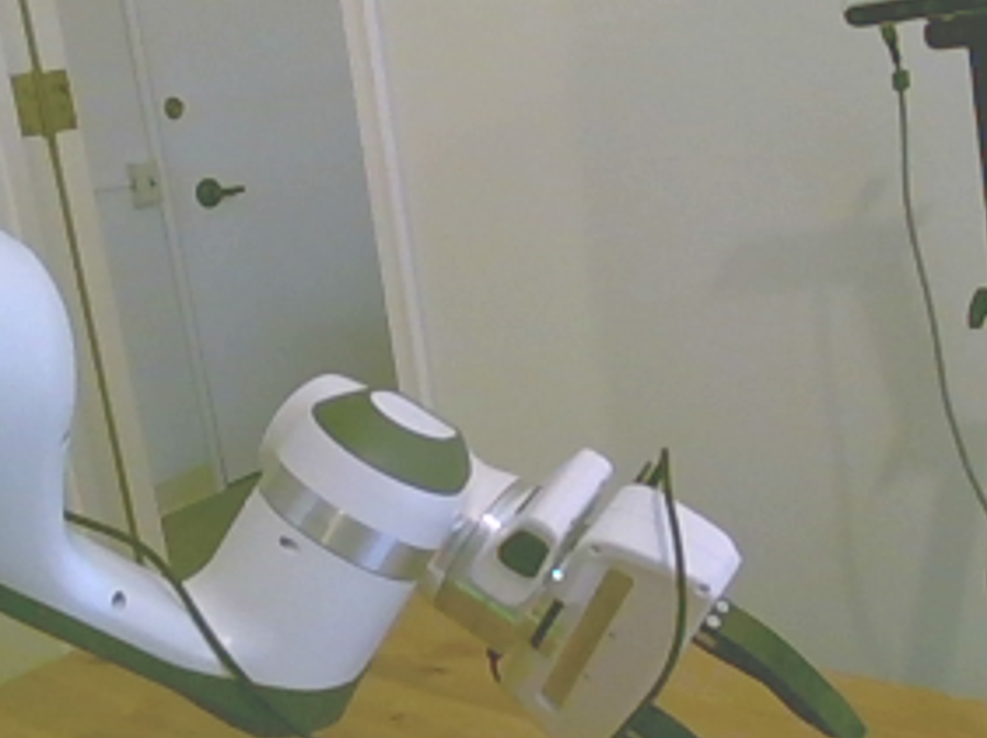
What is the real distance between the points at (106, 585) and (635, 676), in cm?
28.6
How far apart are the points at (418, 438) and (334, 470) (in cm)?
4.4
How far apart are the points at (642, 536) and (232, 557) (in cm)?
20.1
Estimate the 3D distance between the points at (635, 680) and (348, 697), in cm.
15.7
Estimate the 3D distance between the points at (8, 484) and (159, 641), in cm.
12.3
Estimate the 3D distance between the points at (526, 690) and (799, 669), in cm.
17.1
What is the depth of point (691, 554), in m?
0.673
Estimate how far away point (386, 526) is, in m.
0.654
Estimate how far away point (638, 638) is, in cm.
71.8
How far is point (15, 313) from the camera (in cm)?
51.8
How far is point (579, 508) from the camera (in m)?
0.694
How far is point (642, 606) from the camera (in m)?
0.702
